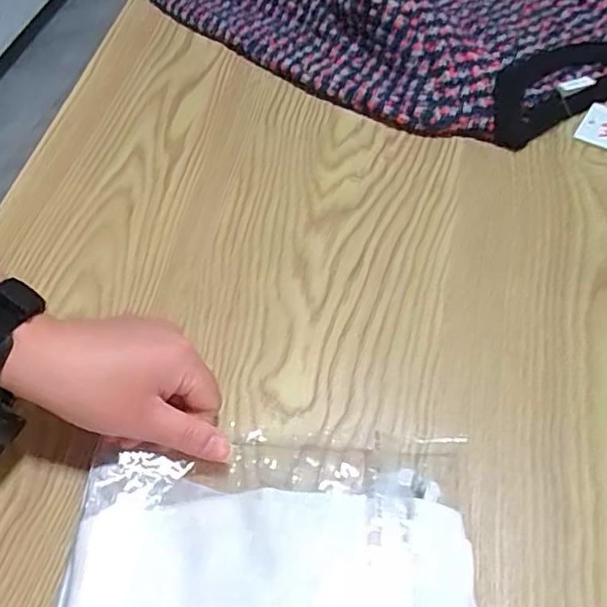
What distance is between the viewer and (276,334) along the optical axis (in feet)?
1.321

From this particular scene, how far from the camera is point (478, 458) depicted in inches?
14.25

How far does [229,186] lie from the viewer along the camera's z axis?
47.9 centimetres

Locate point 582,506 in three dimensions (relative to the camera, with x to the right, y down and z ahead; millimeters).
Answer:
(153, 112, 348)

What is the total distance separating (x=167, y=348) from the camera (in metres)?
0.322

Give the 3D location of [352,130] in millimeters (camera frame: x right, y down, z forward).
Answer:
(41, -150, 516)

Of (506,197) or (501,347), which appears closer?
(501,347)

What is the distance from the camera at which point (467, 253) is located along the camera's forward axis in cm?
44.5

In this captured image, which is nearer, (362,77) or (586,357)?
(586,357)

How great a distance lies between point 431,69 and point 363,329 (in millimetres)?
253

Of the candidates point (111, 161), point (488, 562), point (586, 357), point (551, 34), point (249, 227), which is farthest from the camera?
point (551, 34)

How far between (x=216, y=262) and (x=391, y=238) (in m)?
0.131

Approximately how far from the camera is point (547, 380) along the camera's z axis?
388mm

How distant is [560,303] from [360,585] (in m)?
0.237

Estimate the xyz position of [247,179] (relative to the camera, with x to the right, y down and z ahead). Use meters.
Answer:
(-0.047, -0.103, 0.484)

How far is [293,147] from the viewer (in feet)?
1.654

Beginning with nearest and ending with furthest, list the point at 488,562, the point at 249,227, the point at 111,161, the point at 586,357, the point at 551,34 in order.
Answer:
1. the point at 488,562
2. the point at 586,357
3. the point at 249,227
4. the point at 111,161
5. the point at 551,34

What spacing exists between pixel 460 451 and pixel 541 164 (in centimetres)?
25.7

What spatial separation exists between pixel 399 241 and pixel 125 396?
0.234 meters

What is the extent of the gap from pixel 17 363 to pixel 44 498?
0.095m

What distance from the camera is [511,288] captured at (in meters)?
0.425

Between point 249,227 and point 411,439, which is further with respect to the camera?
point 249,227

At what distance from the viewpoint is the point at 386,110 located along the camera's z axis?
0.513 m
